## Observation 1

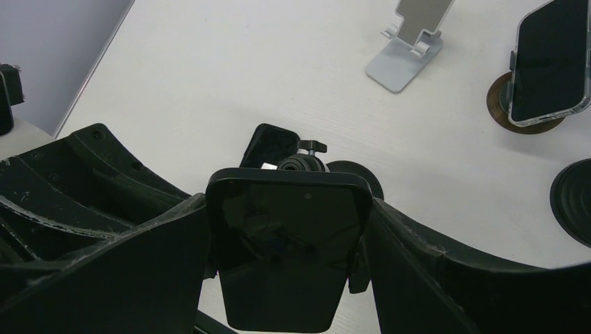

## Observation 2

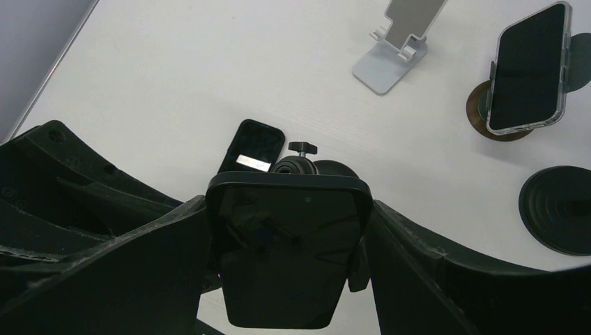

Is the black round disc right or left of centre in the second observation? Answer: Right.
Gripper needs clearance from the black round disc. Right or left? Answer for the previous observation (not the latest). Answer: Left.
